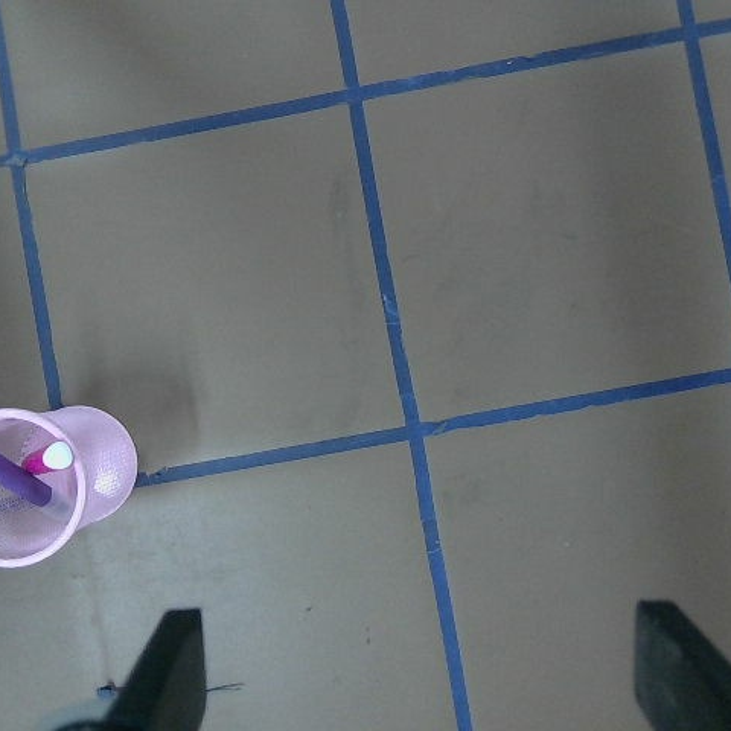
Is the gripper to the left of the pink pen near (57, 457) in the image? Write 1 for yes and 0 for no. 0
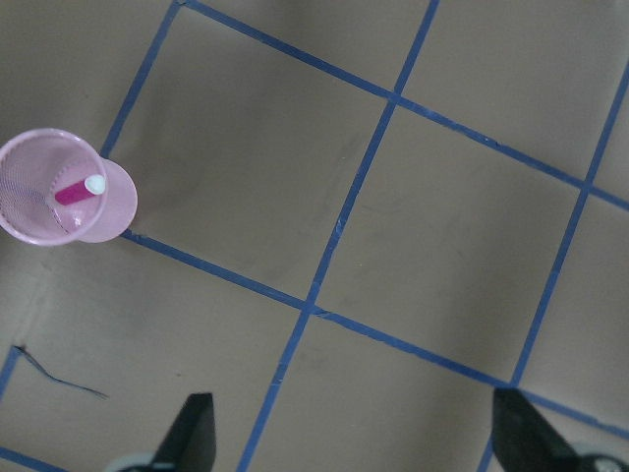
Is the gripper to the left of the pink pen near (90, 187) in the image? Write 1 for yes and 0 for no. 0
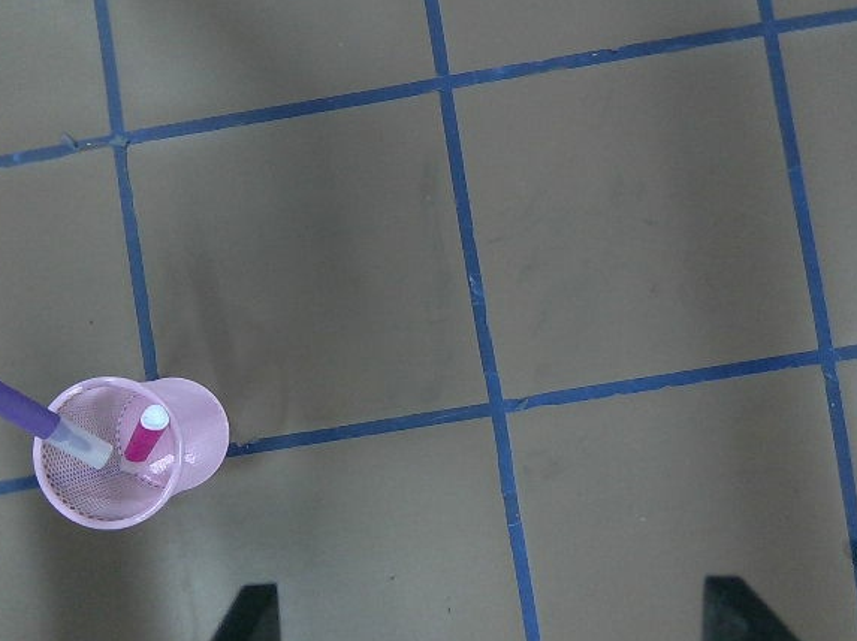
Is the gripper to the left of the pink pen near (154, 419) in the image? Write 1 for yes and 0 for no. 0
